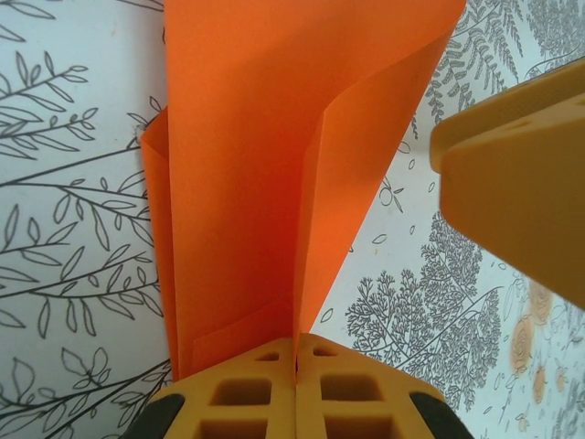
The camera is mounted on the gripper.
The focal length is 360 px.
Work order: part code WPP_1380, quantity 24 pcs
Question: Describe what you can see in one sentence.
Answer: Yellow-orange gripper fingers are at a piece of folded orange paper, above a white surface printed with dark line drawings of leaves and branches, with another yellow-orange part at the right.

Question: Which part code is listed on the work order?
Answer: WPP_1380

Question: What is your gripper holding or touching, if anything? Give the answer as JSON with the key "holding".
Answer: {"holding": "folded orange paper"}

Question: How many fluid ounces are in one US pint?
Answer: 16 fluid ounces

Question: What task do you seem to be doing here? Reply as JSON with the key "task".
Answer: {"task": "handling or folding a sheet of orange paper"}

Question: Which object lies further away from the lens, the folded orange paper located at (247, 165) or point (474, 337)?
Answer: point (474, 337)

